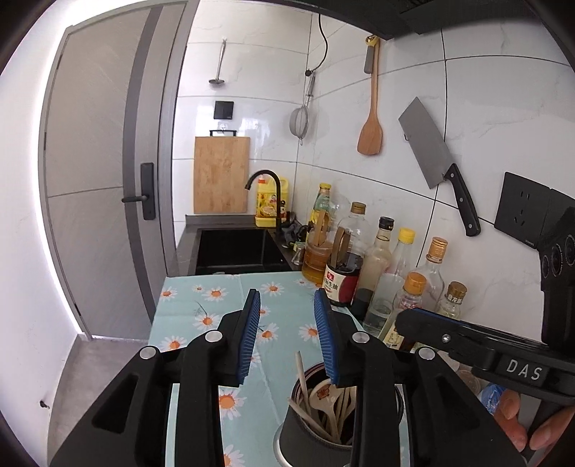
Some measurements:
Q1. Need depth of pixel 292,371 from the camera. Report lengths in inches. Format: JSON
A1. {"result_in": 13.8}

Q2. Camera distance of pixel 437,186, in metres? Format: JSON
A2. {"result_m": 0.343}

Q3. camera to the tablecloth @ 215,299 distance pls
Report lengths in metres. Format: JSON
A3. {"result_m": 0.521}

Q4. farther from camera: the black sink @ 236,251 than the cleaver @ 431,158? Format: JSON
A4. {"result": true}

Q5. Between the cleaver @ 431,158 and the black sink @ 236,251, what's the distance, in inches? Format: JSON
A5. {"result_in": 35.4}

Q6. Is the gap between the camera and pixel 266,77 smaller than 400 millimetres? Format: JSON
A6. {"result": false}

